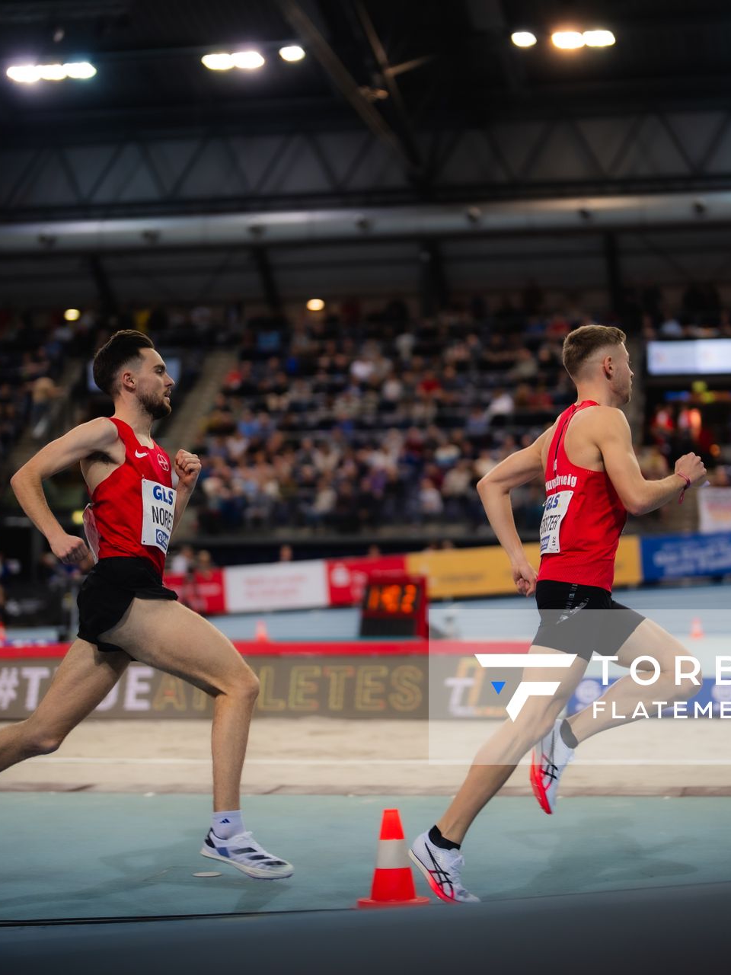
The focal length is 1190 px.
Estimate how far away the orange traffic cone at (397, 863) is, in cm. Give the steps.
Opposite edges: (391, 808), (391, 906)
True size ≈ 34.2 cm
Size in the image = 906 − 808 = 98 px
Depth = focal length × true size ÷ size in the image = 1190 × 34.2 ÷ 98 = 415.3 cm
